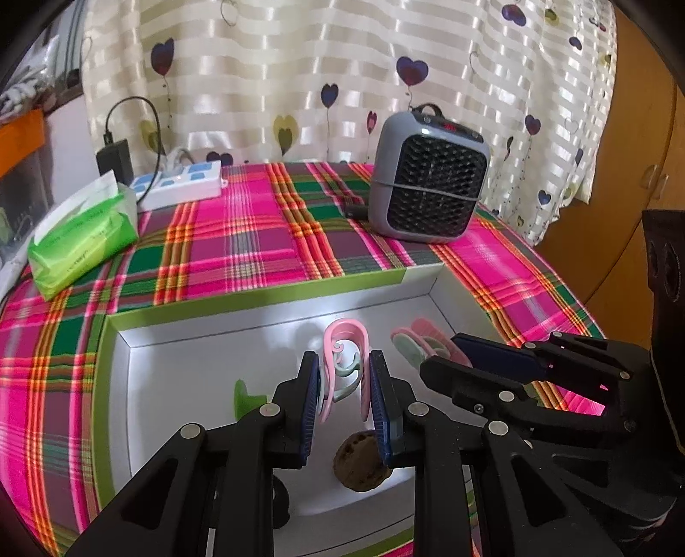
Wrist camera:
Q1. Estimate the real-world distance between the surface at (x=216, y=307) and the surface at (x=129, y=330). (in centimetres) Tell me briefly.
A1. Straight-line distance, the surface at (x=216, y=307) to the surface at (x=129, y=330): 6.5 centimetres.

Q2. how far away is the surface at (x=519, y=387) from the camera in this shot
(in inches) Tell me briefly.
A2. The z-distance from the camera to the surface at (x=519, y=387) is 3.5 inches.

